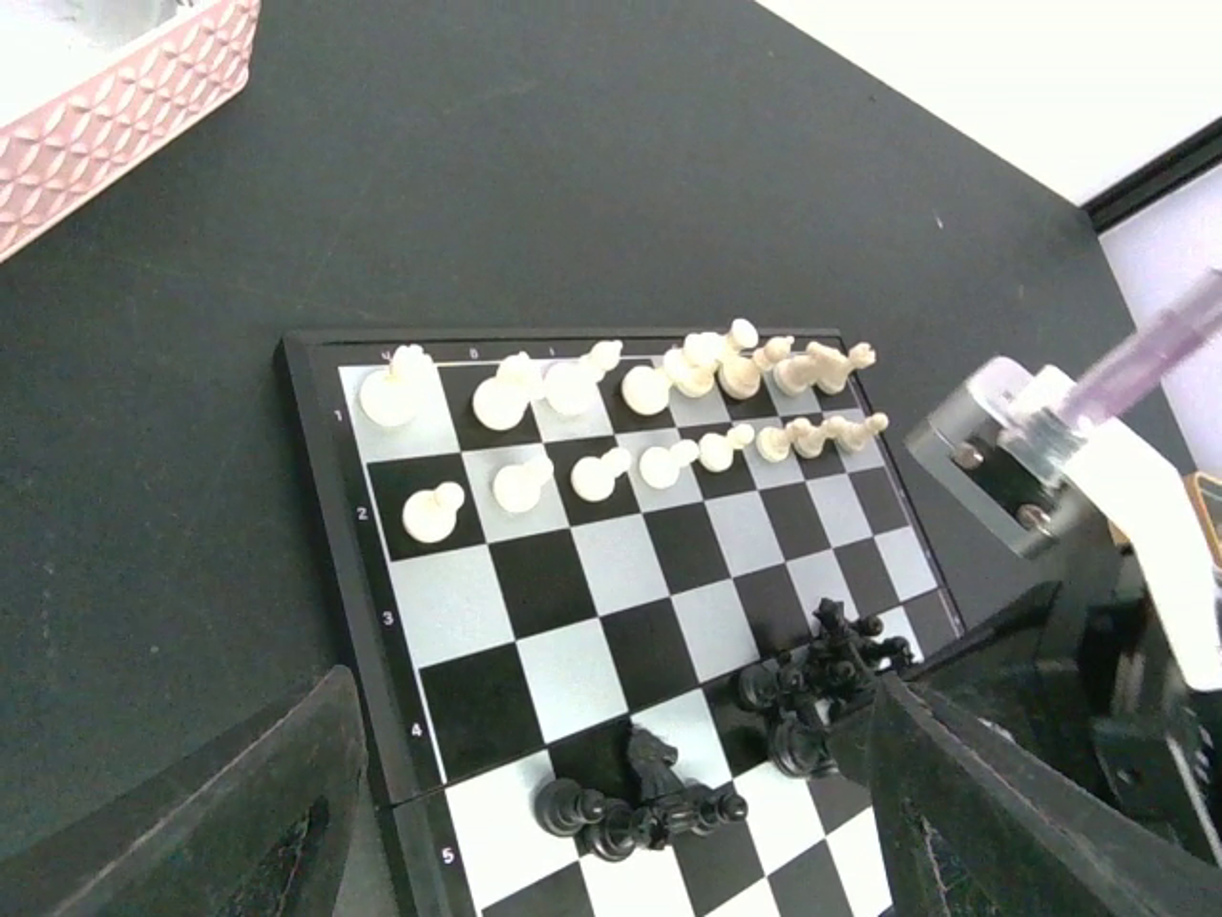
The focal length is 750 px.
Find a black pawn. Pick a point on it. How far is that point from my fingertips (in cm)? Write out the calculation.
Where the fingertips would meet: pixel (618, 722), depth ≈ 9.6 cm
Black pawn: pixel (566, 807), depth ≈ 20.5 cm
Forward = object depth − fingertip depth = 20.5 − 9.6 = 10.9 cm
Right of the fingertips ≈ -1.4 cm
Down from the fingertips ≈ 6.1 cm
Total distance = √(forward² + right² + down²) = √(10.9² + (-1.4)² + 6.1²) = 12.6 cm
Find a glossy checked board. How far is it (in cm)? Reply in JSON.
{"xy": [566, 621], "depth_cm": 24.1}
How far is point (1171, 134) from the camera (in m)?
0.736
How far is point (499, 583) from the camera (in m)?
0.233
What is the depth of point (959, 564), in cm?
39.9
